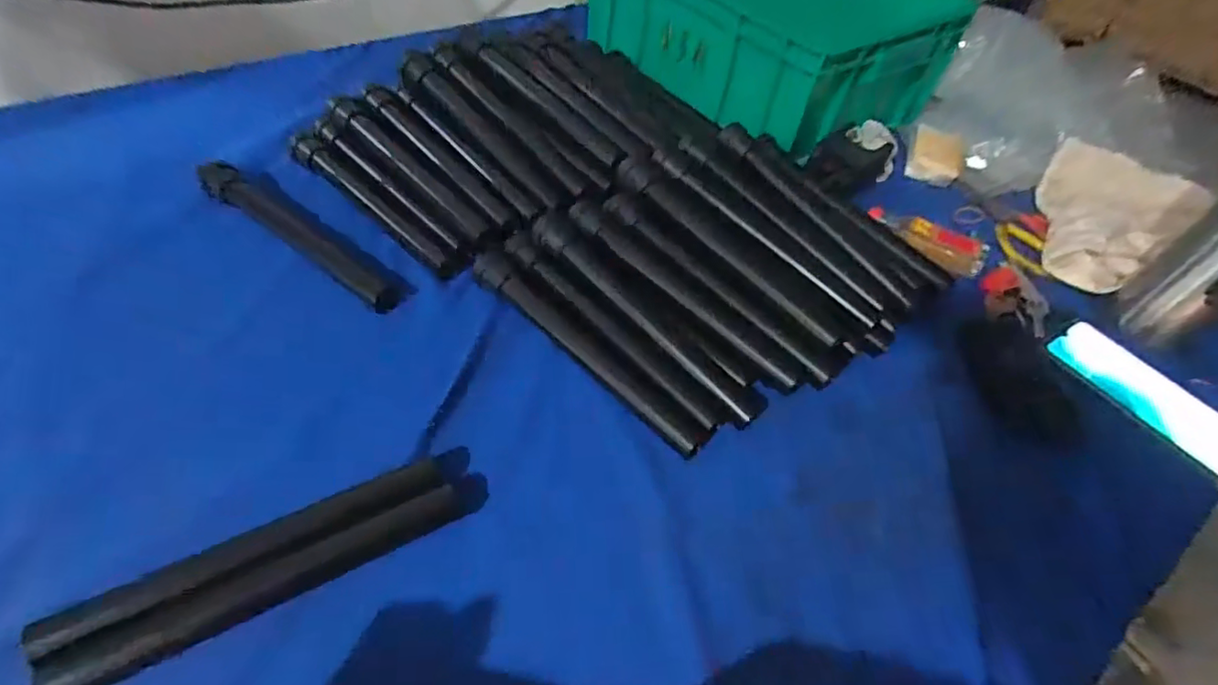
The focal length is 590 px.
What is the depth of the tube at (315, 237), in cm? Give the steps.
Endpoints: (204, 164), (402, 301)
Physical size ≈ 21.9 cm
Size in the image = sqrt((402 - 204)^2 + (301 - 164)^2) = 241 px
Distance from the camera = focal length * physical size / size in the image = 590 * 21.9 / 241 = 53.6 cm
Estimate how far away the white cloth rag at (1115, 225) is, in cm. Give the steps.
Endpoints: (1052, 157), (1206, 214)
Physical size ≈ 17.8 cm
Size in the image = sqrt((1206 - 1052)^2 + (214 - 157)^2) = 164 px
Distance from the camera = focal length * physical size / size in the image = 590 * 17.8 / 164 = 64.0 cm
